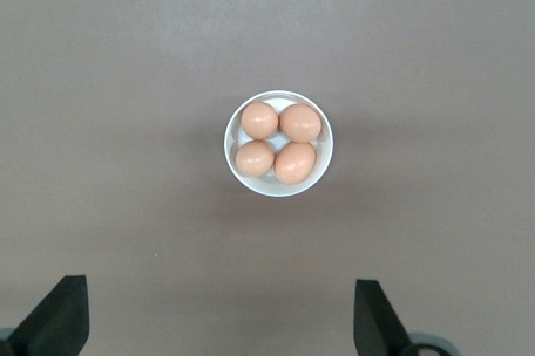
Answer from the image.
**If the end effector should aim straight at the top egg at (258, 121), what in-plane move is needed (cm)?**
1.8 to the right and 2.4 up

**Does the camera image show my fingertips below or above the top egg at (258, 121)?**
below

